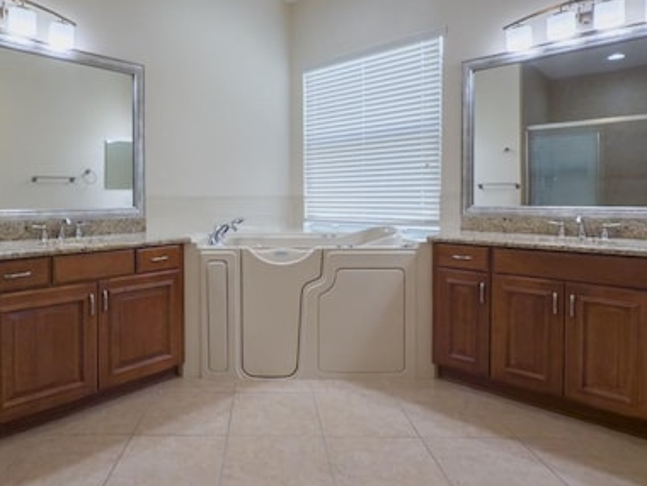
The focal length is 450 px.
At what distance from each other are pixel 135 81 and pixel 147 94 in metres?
0.12

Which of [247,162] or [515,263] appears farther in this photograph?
[247,162]

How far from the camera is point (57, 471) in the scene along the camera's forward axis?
1.70 metres

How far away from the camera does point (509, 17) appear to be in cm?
285

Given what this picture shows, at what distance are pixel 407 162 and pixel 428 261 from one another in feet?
2.98

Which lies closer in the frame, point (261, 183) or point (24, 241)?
point (24, 241)

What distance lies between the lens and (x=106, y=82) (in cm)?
258

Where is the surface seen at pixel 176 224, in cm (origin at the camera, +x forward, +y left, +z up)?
(306, 105, 14)

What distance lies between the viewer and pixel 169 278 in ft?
8.15

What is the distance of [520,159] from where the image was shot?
9.47ft

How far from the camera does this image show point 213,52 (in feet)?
10.5

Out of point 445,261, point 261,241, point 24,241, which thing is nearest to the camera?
point 24,241

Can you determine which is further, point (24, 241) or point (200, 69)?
point (200, 69)

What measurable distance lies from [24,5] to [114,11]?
0.58m

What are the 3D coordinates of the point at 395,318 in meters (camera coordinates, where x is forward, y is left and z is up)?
(2.81, -0.39, -0.42)

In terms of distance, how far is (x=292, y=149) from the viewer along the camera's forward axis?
393 cm

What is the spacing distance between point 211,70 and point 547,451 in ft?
9.71

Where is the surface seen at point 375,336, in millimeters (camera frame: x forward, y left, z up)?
(2801, -275, -534)

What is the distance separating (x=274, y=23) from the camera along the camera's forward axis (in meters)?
3.68

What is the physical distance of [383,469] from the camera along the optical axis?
1894mm

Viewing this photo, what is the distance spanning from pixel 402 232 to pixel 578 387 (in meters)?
1.41

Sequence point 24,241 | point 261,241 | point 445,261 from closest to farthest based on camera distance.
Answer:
point 24,241 → point 445,261 → point 261,241

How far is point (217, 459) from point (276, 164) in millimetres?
2498
